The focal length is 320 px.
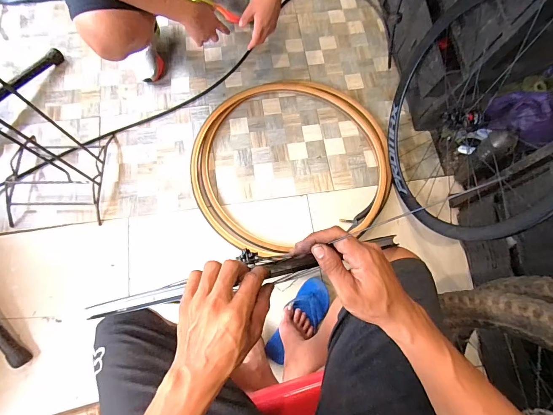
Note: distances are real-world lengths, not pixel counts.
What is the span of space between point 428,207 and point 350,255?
0.75 meters

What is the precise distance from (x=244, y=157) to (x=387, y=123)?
523mm

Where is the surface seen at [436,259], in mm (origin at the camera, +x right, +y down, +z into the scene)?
(515, 167, 1033)

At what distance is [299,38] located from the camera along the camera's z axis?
1.28 m

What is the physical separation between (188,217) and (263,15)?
653mm

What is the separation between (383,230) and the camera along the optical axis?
3.434ft

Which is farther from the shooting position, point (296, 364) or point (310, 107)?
point (310, 107)

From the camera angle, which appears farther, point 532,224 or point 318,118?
point 318,118

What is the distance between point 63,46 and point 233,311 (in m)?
1.41

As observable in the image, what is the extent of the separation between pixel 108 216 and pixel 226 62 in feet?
2.36

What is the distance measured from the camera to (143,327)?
506 millimetres

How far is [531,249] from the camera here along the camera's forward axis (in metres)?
0.80

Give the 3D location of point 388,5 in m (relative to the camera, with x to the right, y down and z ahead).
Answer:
(0.458, -0.824, 1.303)

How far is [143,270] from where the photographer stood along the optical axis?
99.9cm

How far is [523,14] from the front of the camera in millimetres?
720

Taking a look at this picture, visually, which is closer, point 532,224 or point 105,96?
point 532,224

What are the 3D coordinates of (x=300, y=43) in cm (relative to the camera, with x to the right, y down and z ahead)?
(9.7, -65.7, 127.9)

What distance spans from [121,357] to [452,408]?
44.1cm

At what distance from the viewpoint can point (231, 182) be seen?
1.10 m

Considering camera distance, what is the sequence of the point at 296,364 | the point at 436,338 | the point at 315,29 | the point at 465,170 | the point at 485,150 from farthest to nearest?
the point at 315,29
the point at 465,170
the point at 485,150
the point at 296,364
the point at 436,338

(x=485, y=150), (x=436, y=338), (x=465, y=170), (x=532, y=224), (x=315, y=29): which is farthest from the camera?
(x=315, y=29)

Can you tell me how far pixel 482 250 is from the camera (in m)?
0.95

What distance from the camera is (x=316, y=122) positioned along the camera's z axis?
3.863ft
